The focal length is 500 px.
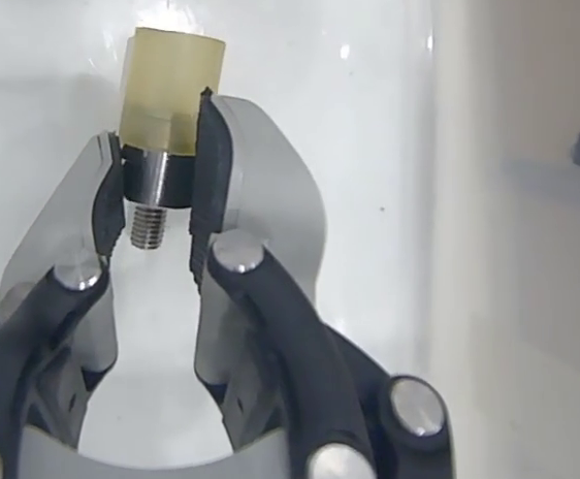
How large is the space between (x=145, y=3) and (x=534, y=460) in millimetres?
184

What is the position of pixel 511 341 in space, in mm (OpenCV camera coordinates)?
(67, 31, 177)

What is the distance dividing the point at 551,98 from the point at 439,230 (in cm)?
5.6

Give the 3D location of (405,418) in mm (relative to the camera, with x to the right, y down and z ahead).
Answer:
(15, 25, 79)

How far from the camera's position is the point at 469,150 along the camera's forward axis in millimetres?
169

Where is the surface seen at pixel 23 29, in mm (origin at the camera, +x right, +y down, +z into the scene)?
(-74, -57, 118)

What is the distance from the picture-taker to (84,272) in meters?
0.083

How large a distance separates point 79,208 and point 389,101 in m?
0.105

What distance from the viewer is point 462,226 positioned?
17.9 cm

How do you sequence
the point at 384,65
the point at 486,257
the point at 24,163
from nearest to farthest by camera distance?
the point at 24,163
the point at 384,65
the point at 486,257

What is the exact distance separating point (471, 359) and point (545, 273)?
0.049m

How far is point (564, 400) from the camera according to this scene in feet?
0.532

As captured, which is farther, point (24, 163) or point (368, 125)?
point (368, 125)

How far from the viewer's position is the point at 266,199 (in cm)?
10.1

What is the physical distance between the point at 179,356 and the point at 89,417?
0.035 meters

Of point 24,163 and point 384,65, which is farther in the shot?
point 384,65

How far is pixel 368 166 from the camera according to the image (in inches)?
6.48

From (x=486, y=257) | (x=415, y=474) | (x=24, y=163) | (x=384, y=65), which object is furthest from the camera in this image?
(x=486, y=257)

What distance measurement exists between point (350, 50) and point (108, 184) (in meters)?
0.088

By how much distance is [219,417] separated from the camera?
176 millimetres

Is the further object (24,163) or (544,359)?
(544,359)

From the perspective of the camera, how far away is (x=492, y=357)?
18.6 cm

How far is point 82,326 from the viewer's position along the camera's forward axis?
0.271 feet
